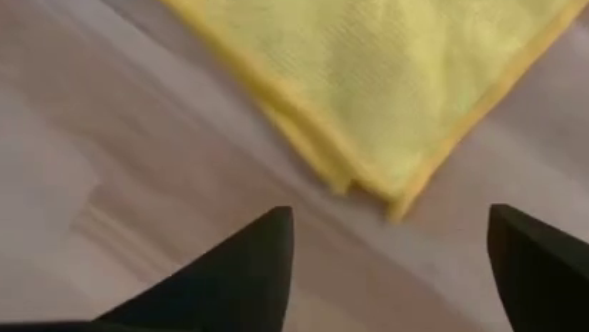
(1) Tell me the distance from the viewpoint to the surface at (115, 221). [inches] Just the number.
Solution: 6.8
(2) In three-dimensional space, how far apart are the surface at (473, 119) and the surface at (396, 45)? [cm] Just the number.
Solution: 3.6
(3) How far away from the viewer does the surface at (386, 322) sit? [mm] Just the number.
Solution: 163
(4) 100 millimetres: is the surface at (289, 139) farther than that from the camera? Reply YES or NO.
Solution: YES
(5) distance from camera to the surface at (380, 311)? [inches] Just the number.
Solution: 6.4
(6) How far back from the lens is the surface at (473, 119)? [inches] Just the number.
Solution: 5.8
